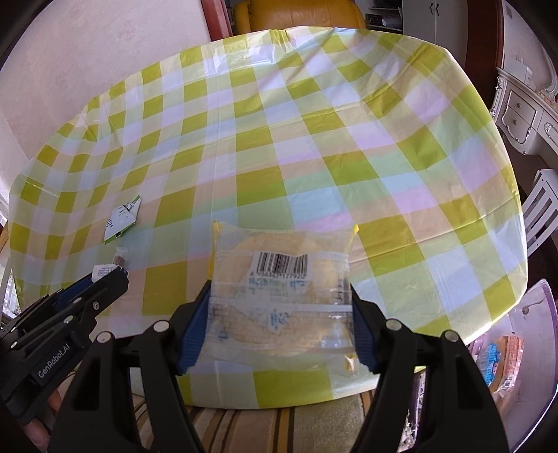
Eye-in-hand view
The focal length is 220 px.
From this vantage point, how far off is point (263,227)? About 8.4 inches.
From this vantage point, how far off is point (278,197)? About 9.2 inches.
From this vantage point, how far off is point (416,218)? About 7.5 inches.
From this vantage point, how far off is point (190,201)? About 9.9 inches.
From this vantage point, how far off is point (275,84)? About 14.3 inches.
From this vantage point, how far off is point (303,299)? About 3.5 inches.
